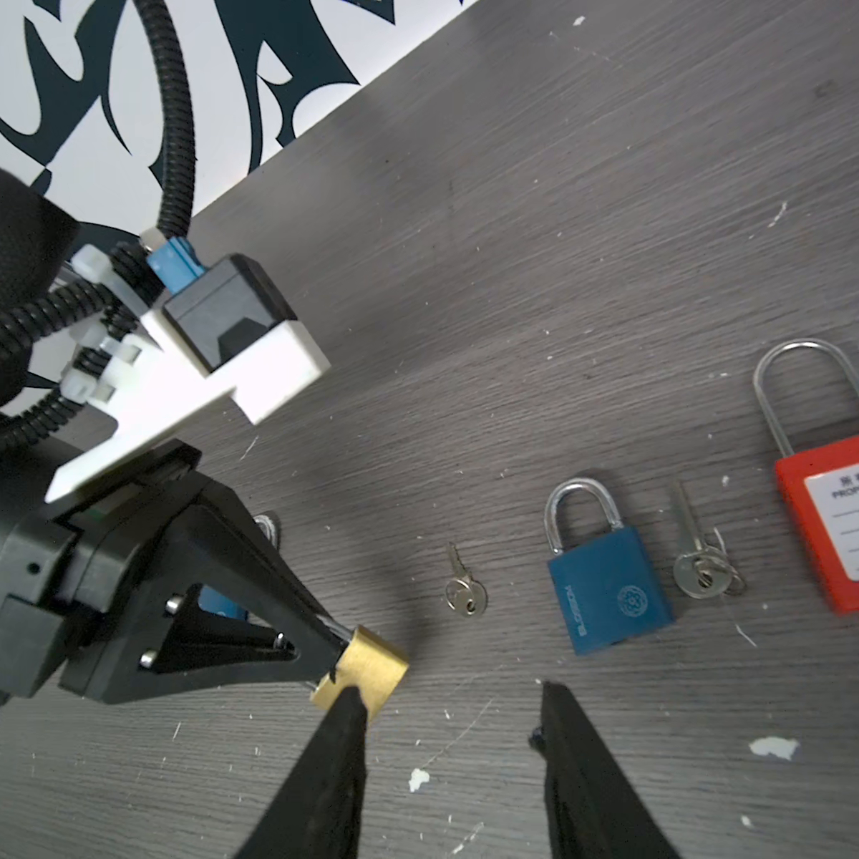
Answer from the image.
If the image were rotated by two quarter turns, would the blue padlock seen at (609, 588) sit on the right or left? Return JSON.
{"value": "left"}
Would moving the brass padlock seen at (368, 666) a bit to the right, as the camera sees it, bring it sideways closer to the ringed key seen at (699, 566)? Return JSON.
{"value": "yes"}
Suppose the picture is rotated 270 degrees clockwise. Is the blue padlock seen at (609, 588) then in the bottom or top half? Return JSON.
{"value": "top"}
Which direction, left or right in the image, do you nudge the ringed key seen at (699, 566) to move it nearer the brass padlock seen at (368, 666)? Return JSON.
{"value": "left"}
